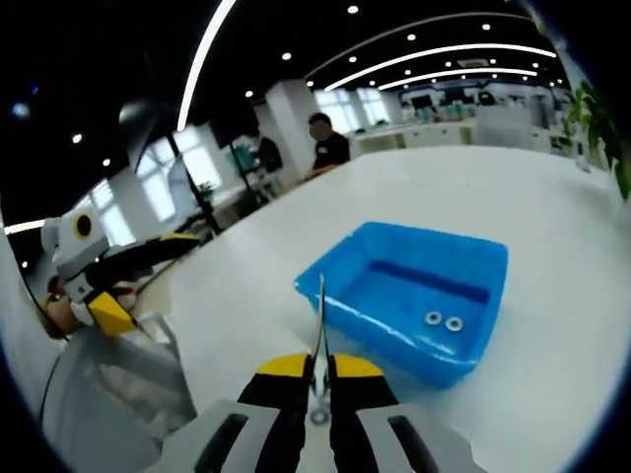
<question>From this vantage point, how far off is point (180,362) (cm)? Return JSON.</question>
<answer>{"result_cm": 21.8}</answer>
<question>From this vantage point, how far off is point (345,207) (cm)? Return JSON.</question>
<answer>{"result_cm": 47.1}</answer>
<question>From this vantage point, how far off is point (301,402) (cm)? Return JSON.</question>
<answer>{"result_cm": 6.1}</answer>
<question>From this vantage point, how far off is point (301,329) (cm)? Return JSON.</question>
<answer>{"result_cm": 21.4}</answer>
